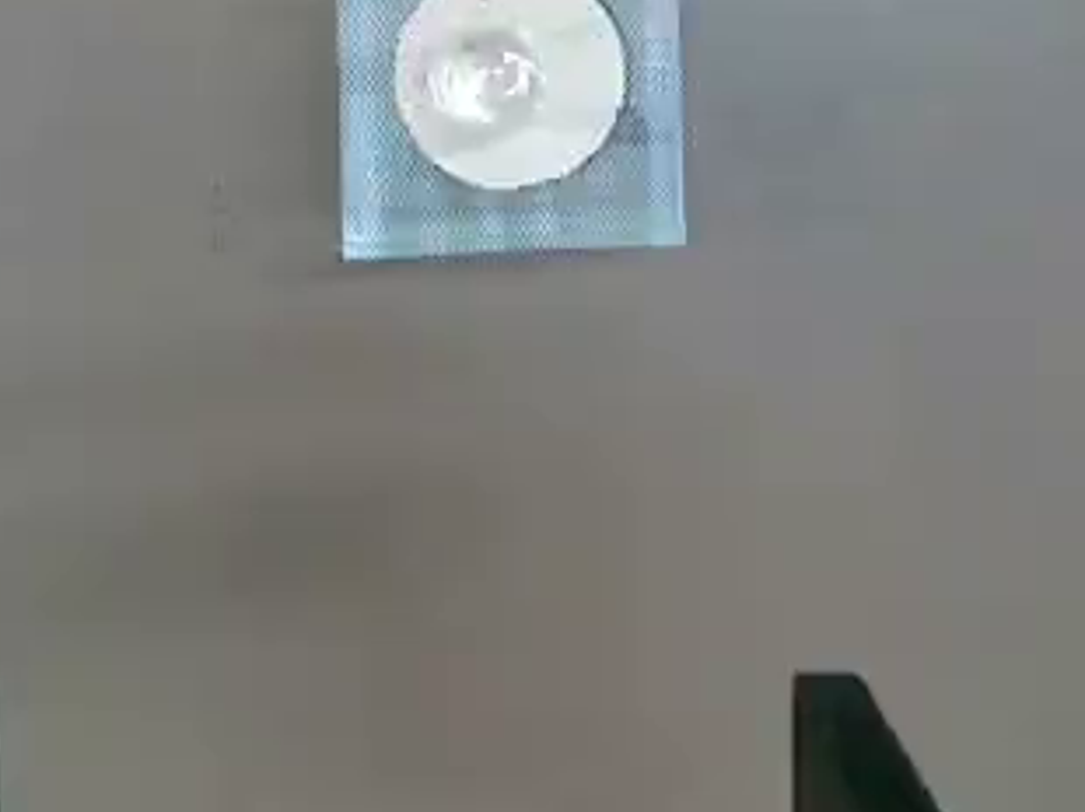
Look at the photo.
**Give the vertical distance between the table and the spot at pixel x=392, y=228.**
122 millimetres

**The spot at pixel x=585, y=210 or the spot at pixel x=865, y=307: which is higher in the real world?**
The spot at pixel x=585, y=210

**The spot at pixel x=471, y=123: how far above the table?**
131 millimetres

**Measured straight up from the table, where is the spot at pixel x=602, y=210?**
122 millimetres

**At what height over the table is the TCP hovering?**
471 millimetres

